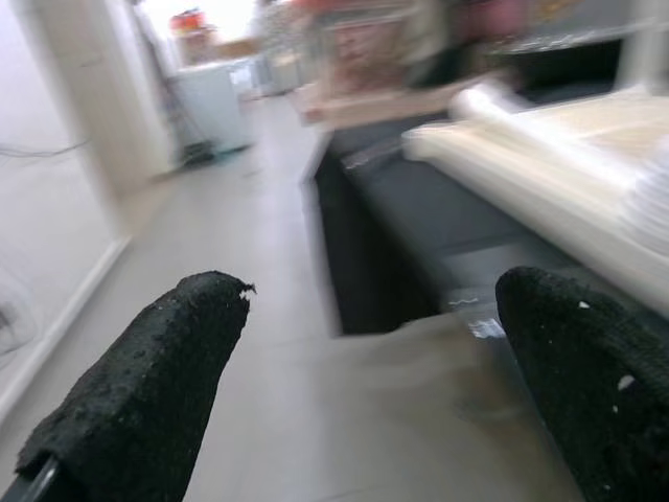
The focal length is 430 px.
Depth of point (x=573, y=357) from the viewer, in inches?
About 2.9 in.
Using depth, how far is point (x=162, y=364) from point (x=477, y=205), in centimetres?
That's roughly 44.4 cm.
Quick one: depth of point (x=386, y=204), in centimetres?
Roughly 50.8 cm.
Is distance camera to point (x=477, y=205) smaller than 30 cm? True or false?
false
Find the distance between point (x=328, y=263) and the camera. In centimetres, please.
Its depth is about 101.0 cm.
